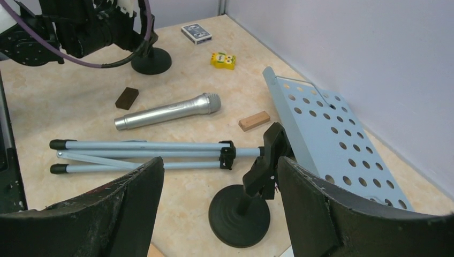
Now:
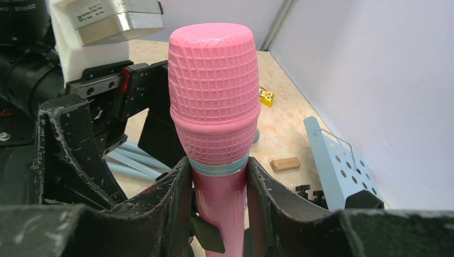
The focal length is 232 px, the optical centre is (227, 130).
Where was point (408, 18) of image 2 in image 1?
out of view
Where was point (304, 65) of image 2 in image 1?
[261, 16]
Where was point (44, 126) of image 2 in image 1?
moved
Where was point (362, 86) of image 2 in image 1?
[318, 20]
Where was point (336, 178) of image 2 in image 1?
[294, 119]
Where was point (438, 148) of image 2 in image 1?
[401, 60]
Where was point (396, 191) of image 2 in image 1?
[376, 116]
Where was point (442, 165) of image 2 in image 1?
[409, 76]
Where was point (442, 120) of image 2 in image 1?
[398, 30]
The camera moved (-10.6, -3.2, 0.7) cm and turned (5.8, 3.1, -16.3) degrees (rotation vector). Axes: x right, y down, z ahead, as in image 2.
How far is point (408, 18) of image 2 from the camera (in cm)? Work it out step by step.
In image 1: out of view, so can't triangulate
Estimated depth: about 54.0 cm
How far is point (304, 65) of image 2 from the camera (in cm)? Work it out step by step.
In image 1: (261, 16)
Lens distortion: small
With the camera's turn undone = (261, 16) rotated by (-5.8, -3.1, 16.3) degrees = (273, 56)
Shift in x = 273 - 304 = -31 px
Pixels from centre = 273 - 227 = 46 px
Depth = (focal length * move right - pixels from centre * move ahead) / shift = (232 * (-10.6) - 46 * 0.7) / (-31) = (-2459.2 - 32.2) / (-31) = -2491.4 / (-31) = 80.4 cm
